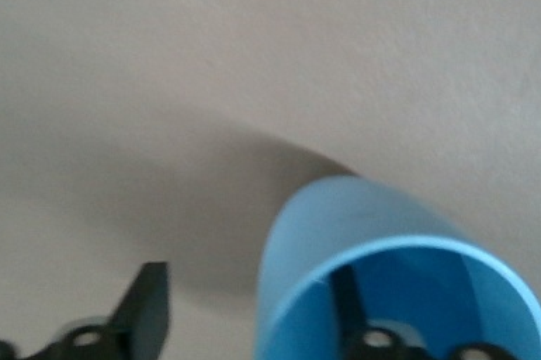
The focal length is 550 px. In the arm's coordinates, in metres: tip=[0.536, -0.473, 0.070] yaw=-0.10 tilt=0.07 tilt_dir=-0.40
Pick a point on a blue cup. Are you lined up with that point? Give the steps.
Blue cup: at (426, 279)
Where the gripper would land: (245, 314)
Gap right in the image ≈ 0.061 m
Gap up in the image ≈ 0.002 m
Image right, in the arm's axes = (cos(yaw), sin(yaw)) = (cos(-0.10), sin(-0.10)) = (0.995, -0.100)
Image up, in the arm's axes = (-sin(yaw), cos(yaw)) = (0.100, 0.995)
Move = gap right · image right + gap up · image up = 0.061 · (0.995, -0.100) + 0.002 · (0.100, 0.995) = (0.061, -0.004) m
Goal = tip + move = (0.536, -0.473) + (0.061, -0.004) = (0.597, -0.477) m
Length of the move = √(0.061² + (-0.004)²) = 0.061 m
Lined up (within 0.02 m)? 0.061 ≥ 0.02, so no
